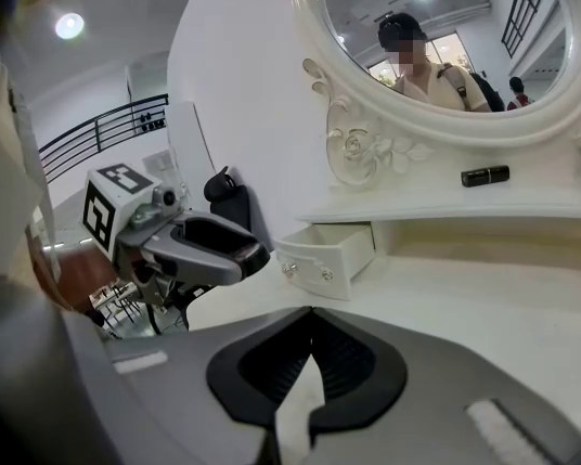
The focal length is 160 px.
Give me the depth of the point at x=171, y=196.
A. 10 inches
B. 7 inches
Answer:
B.
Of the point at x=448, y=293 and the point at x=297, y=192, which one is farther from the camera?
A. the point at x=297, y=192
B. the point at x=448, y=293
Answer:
A.
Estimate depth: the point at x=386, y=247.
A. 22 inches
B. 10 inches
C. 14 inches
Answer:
B.
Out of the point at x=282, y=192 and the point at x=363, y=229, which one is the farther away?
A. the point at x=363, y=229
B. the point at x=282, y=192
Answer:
B.
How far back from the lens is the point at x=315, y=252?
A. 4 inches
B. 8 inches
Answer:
B.
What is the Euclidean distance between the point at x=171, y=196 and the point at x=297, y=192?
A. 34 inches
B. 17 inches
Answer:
B.
